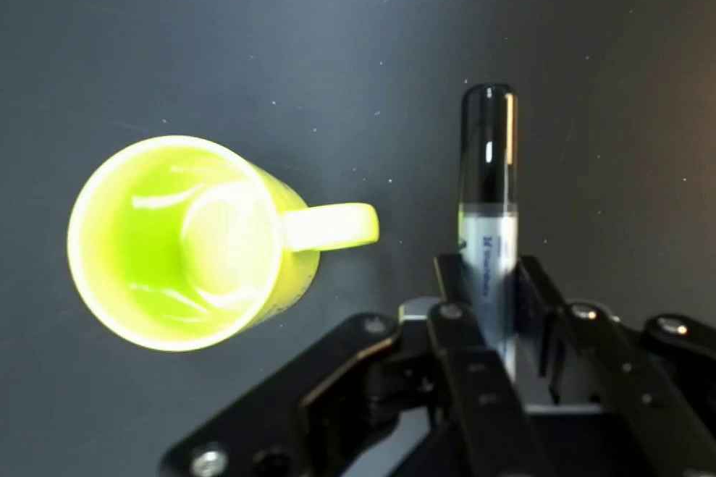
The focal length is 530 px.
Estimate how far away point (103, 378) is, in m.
0.308
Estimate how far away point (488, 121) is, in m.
0.162
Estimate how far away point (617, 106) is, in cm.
30.5
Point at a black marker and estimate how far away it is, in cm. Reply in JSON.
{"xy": [487, 155], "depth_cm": 16.1}
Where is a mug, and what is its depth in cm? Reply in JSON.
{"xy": [175, 250], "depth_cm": 29.1}
